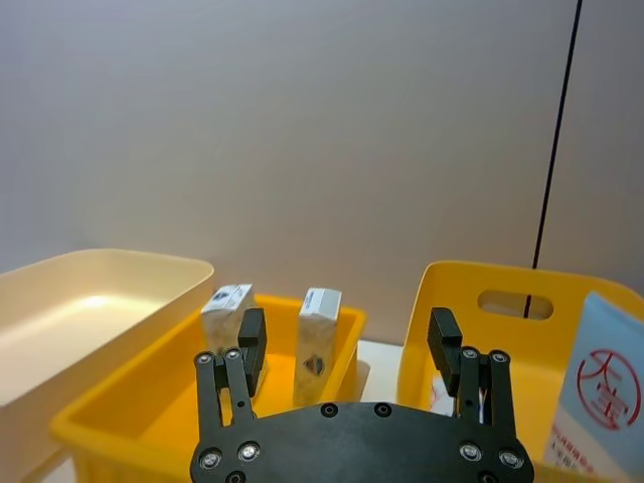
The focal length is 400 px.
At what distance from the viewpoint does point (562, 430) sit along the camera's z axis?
0.729 feet

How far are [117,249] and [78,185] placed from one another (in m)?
0.108

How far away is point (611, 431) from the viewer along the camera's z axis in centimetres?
19.2

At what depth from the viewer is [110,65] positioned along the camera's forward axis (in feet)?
1.684

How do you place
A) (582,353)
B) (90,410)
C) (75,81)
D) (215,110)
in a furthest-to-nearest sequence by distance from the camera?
1. (75,81)
2. (215,110)
3. (90,410)
4. (582,353)

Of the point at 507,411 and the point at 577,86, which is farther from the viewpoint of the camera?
the point at 577,86

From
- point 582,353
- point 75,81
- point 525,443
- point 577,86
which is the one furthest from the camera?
point 75,81

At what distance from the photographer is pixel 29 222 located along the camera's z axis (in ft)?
2.079

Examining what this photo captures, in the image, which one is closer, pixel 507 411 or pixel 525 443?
pixel 507 411

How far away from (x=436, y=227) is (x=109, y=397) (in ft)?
1.180

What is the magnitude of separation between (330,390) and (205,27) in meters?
0.428

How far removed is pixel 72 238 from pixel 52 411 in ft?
1.278

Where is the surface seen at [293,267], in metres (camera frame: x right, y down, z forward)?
(-0.040, 0.034, 0.519)

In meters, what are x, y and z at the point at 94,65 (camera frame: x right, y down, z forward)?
(-0.305, -0.233, 0.520)

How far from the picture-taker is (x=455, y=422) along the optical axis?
0.384ft

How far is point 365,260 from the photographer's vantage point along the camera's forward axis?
0.490m

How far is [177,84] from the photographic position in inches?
19.46

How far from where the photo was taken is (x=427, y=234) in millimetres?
461

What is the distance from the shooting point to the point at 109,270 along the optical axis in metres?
0.596

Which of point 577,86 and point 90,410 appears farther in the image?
point 577,86

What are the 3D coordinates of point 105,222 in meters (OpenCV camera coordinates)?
(-0.328, -0.028, 0.590)

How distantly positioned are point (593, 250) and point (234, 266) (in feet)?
1.410

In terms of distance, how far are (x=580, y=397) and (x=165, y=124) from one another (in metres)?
0.518
